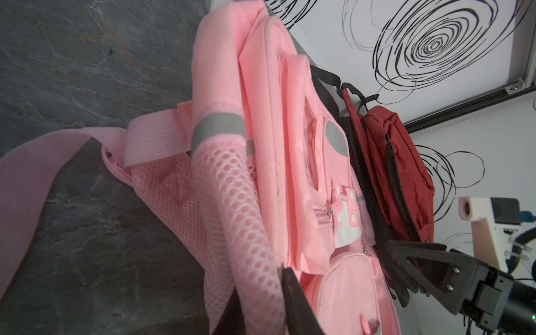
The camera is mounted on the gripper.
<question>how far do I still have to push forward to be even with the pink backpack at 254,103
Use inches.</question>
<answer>About 2.0 inches, forward only.</answer>
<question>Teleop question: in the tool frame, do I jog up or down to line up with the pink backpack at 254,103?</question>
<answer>Shift up.</answer>
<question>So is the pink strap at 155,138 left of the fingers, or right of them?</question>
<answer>I'd say left.</answer>
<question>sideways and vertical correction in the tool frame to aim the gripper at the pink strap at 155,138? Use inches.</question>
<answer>Move the gripper 2.7 inches to the left and 2.0 inches up.</answer>
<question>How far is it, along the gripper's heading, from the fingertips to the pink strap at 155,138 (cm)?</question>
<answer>5.0 centimeters or so.</answer>
